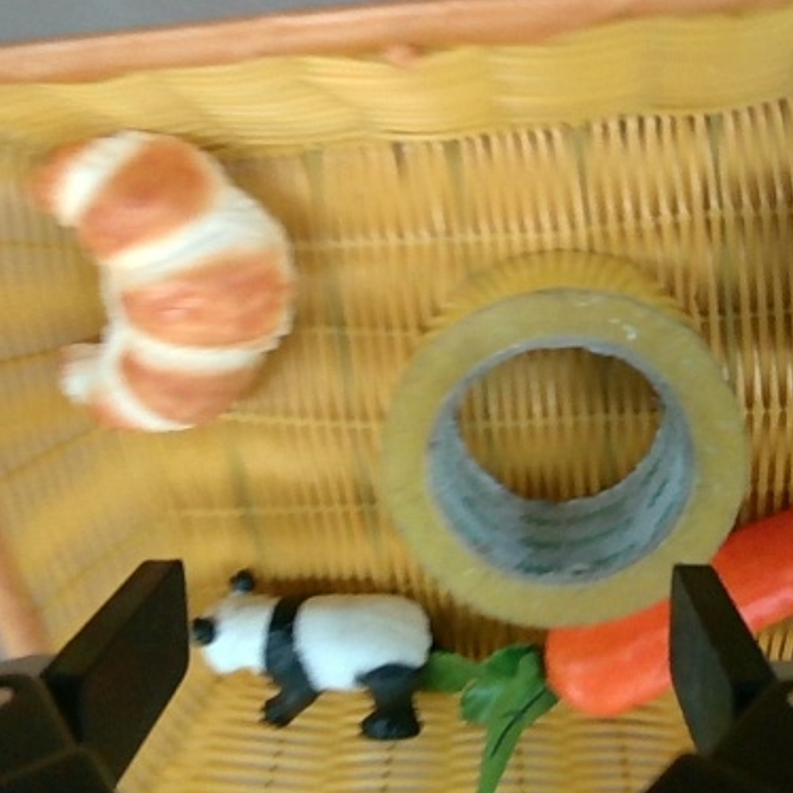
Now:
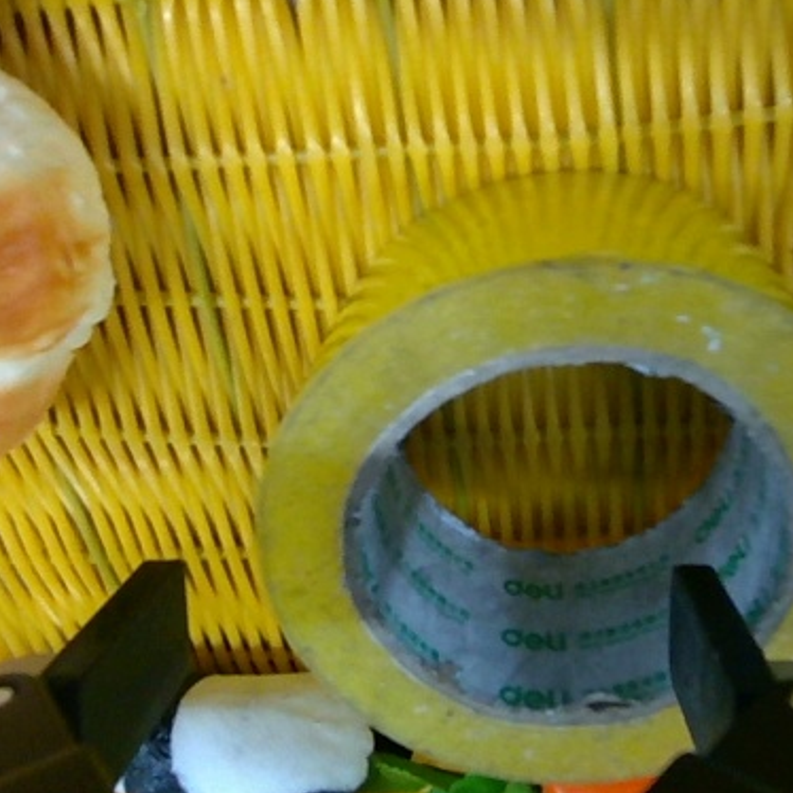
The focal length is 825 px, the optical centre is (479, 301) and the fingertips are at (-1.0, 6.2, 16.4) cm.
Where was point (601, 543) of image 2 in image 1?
[584, 496]
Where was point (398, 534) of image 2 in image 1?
[455, 473]
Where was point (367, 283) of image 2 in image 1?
[437, 318]
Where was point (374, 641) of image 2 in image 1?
[441, 524]
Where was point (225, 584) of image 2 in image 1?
[331, 529]
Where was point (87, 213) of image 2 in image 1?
[286, 270]
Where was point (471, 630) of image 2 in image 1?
[499, 535]
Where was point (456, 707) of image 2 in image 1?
[491, 570]
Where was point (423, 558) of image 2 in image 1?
[469, 492]
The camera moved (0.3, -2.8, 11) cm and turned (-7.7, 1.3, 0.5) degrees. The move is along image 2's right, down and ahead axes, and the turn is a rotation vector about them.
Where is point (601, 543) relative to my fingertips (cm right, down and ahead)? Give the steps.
In image 1: (584, 496)
Lens distortion: small
With the camera's turn undone = (584, 496) rotated by (7.7, -1.3, -0.5) degrees = (564, 381)
Parallax in y = 381 − 543 = -162 px
Pixels from centre = 381 − 301 = 80 px
Depth = (focal length × move down − pixels from centre × move ahead) / parallax = (825 × (-2.8) − 80 × 11) / (-162) = (-2310 − 880) / (-162) = -3190 / (-162) = 19.7 cm
Right of the camera = (x − centre x) × depth / focal length = (601 − 479) × 19.7 / 825 = 2.9 cm
Down from the camera = (y − centre y) × depth / focal length = (543 − 301) × 19.7 / 825 = 5.8 cm
Offset = (right, down, depth) − fingertips = (2.9, 5.8, 19.7) − (-1.0, 6.2, 16.4) = (3.9, -0.4, 3.3) cm
Between the fingers? no
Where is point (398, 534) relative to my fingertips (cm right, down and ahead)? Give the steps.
In image 1: (455, 473)
Lens distortion: small
With the camera's turn undone = (455, 473) rotated by (7.7, -1.3, -0.5) degrees = (438, 360)
Parallax in y = 360 − 534 = -174 px
Pixels from centre = 360 − 301 = 59 px
Depth = (focal length × move down − pixels from centre × move ahead) / parallax = (825 × (-2.8) − 59 × 11) / (-174) = (-2310 − 649) / (-174) = -2959 / (-174) = 17.0 cm
Right of the camera = (x − centre x) × depth / focal length = (398 − 479) × 17.0 / 825 = -1.7 cm
Down from the camera = (y − centre y) × depth / focal length = (534 − 301) × 17.0 / 825 = 4.8 cm
Offset = (right, down, depth) − fingertips = (-1.7, 4.8, 17.0) − (-1.0, 6.2, 16.4) = (-0.7, -1.4, 0.6) cm
Between the fingers? maybe
